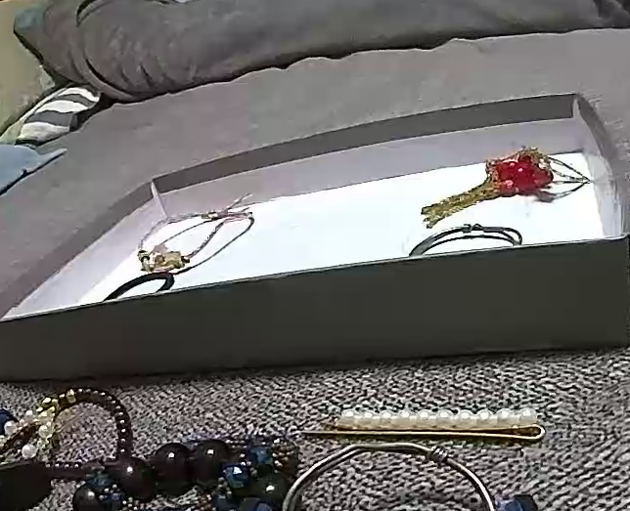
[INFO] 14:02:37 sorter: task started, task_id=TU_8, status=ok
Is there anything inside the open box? Yes, there are a few pieces of jewellery in it.
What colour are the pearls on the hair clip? The pearls are white.
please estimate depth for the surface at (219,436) 18.6 cm
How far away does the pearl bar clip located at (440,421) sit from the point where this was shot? 15.3 cm
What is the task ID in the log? TU_8
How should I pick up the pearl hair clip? Gently, by its metal bar.
